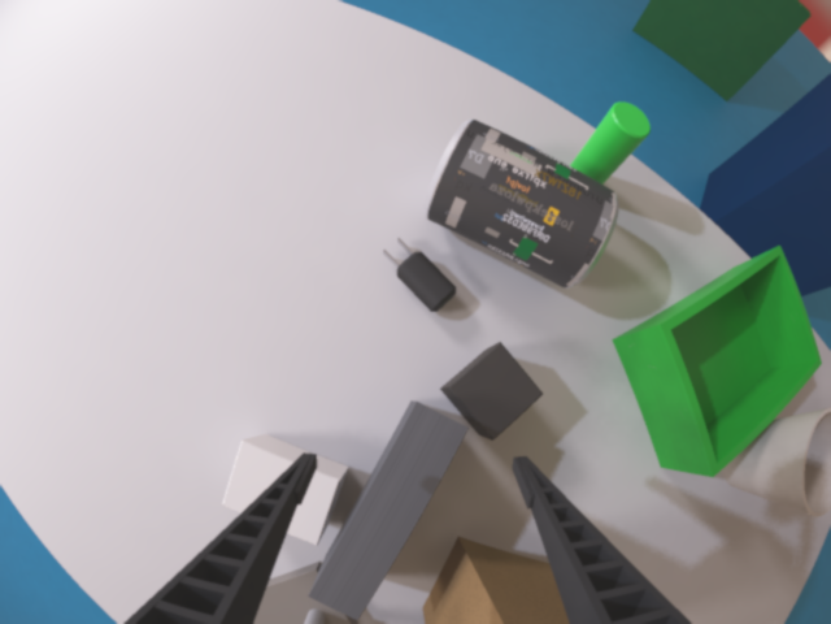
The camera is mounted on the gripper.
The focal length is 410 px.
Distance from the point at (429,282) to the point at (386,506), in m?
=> 0.138
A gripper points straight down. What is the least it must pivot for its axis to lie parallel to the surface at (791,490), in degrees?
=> 7
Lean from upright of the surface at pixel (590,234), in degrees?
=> 62
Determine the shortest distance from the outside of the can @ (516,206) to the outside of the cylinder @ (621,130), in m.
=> 0.020
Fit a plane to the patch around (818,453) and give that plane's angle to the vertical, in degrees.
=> 7
